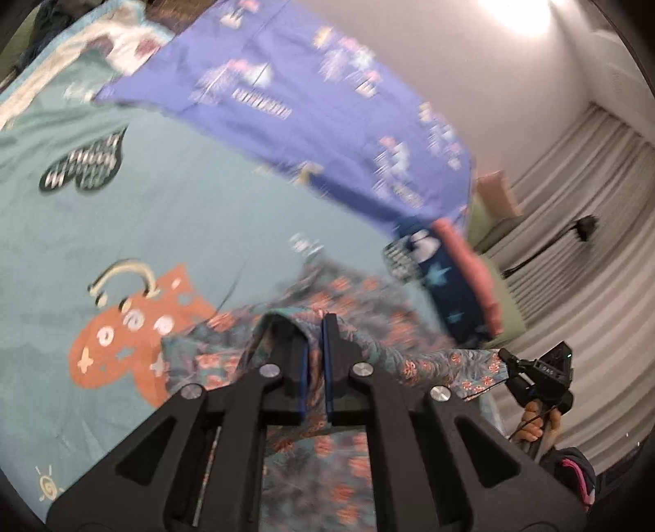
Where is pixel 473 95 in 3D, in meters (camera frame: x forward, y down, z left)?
(0.945, -0.878, -0.848)

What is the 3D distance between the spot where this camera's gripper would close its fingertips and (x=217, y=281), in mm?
123

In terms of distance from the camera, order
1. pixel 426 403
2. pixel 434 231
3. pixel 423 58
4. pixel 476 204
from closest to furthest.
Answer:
1. pixel 426 403
2. pixel 434 231
3. pixel 423 58
4. pixel 476 204

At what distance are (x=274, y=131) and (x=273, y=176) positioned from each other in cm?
26.0

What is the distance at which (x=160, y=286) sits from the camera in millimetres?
189

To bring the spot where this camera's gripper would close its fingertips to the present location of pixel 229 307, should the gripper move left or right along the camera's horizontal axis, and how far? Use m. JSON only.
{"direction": "left", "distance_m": 0.073}

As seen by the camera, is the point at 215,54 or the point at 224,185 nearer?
the point at 224,185

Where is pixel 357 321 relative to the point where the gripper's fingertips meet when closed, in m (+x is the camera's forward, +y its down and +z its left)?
(0.136, 0.035, -0.046)

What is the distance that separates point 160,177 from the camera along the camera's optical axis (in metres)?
0.264

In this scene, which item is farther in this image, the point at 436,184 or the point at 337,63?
the point at 436,184

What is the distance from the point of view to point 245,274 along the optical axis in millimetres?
233

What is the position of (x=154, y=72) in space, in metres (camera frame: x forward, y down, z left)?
(0.419, -0.487, 0.426)

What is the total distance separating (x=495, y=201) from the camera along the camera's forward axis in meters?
1.205

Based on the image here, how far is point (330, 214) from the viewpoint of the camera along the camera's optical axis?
1.315 ft

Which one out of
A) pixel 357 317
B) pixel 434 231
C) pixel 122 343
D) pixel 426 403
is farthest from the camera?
pixel 434 231

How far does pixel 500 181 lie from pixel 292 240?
4.573 ft

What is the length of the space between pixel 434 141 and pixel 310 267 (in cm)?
107.7

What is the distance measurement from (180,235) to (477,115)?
1.529 metres

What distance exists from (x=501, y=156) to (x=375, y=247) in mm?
1468

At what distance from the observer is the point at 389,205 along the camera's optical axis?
0.724 meters

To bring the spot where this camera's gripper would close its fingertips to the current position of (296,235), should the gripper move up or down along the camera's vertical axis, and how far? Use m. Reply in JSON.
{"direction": "up", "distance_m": 0.063}

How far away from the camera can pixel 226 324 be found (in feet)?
0.590

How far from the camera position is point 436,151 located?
1.010 metres

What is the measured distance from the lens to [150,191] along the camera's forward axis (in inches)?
9.74

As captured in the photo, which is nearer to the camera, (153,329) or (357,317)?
(153,329)

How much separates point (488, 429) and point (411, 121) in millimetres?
1154

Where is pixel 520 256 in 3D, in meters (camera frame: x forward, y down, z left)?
(1.203, -0.010, -1.286)
